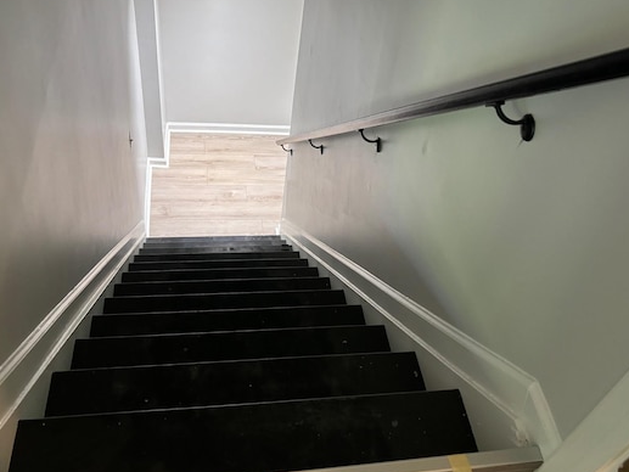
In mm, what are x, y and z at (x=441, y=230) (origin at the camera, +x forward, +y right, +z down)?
(1669, 394, -17)

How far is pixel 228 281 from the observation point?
2736 millimetres

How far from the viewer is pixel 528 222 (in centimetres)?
121

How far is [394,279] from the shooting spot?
80.4 inches

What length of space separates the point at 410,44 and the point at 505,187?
853mm

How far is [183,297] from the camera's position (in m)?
2.43

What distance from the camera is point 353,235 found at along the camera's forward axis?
8.64 feet

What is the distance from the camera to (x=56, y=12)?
1.96 m

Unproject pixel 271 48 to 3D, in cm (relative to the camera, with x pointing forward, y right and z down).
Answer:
(522, -40, -180)

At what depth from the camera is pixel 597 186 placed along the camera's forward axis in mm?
987

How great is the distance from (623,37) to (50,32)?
5.73 ft

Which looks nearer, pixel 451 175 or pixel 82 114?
pixel 451 175

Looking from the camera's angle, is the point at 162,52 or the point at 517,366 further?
the point at 162,52

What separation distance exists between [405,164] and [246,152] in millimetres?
4335

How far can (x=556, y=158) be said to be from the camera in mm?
1114

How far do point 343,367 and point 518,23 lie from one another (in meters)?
1.09

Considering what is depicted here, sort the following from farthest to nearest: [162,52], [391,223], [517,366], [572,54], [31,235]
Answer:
1. [162,52]
2. [391,223]
3. [31,235]
4. [517,366]
5. [572,54]

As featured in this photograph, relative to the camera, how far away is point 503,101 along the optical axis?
118 cm

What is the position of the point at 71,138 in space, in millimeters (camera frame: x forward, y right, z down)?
(2129, -932, -376)

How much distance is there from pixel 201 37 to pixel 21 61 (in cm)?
374

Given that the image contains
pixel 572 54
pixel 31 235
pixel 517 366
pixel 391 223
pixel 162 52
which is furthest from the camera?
pixel 162 52

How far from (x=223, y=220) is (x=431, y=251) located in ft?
14.4

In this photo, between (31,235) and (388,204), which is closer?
(31,235)
